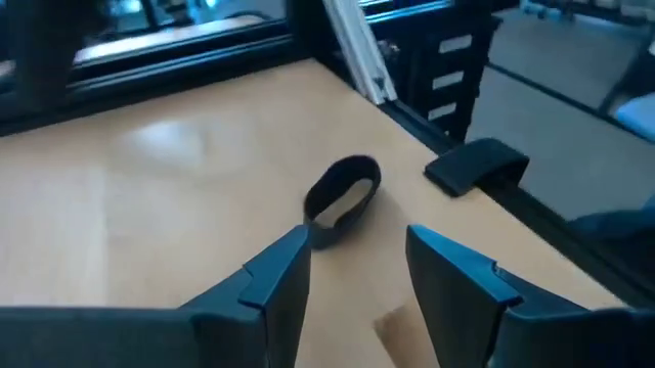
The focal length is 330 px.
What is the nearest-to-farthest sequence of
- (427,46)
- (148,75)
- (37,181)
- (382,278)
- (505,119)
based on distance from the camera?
(382,278), (37,181), (148,75), (427,46), (505,119)

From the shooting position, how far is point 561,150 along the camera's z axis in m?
1.392

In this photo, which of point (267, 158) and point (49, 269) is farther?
point (267, 158)

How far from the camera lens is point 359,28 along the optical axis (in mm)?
256

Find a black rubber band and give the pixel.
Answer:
(343, 199)

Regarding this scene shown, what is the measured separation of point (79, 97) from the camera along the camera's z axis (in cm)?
25.6

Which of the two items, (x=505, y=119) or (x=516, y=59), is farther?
(x=516, y=59)

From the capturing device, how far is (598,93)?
1.707m

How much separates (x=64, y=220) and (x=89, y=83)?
0.460 feet

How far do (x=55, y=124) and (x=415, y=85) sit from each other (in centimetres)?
34.6

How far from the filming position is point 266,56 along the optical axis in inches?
11.92

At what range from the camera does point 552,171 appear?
1.303m

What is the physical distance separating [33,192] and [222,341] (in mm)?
231

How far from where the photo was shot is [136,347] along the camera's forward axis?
0.036 metres

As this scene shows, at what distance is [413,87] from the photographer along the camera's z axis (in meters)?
0.384

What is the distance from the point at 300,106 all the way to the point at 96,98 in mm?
163

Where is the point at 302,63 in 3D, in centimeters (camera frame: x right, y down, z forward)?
(-2.6, -11.5, 31.0)

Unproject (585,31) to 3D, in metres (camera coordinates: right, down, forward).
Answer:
(1.836, -1.121, 2.354)
